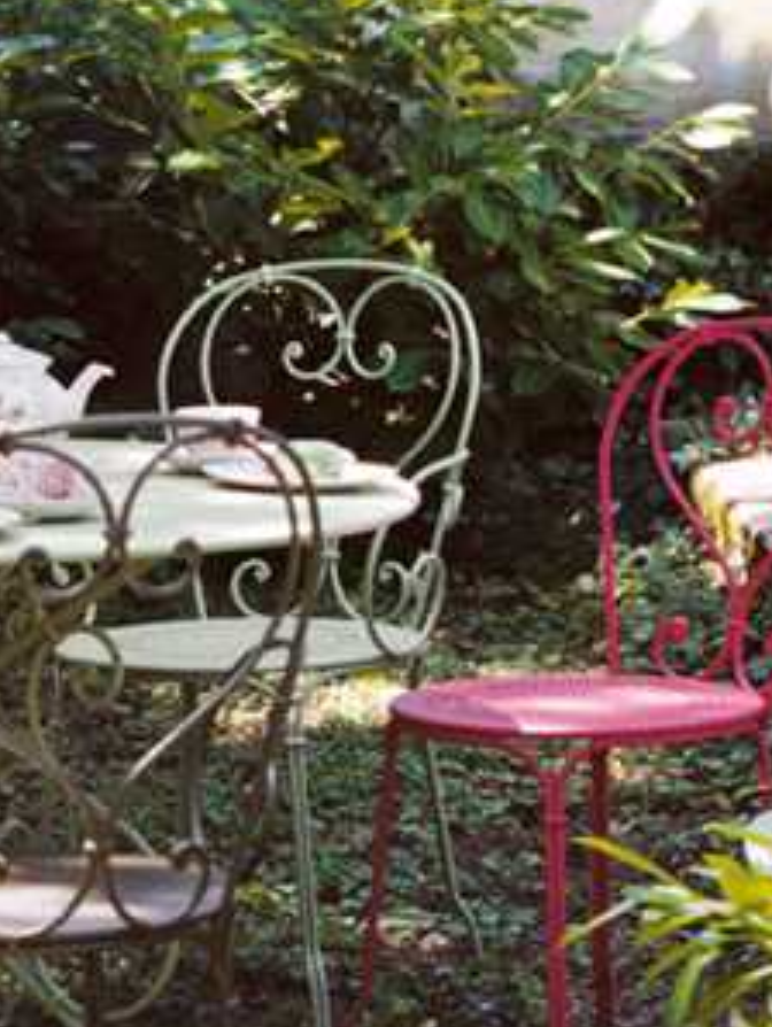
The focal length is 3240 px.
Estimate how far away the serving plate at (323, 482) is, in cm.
418.8
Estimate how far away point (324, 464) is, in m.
4.293
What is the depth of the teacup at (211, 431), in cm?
439.5
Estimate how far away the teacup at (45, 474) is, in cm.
382.0
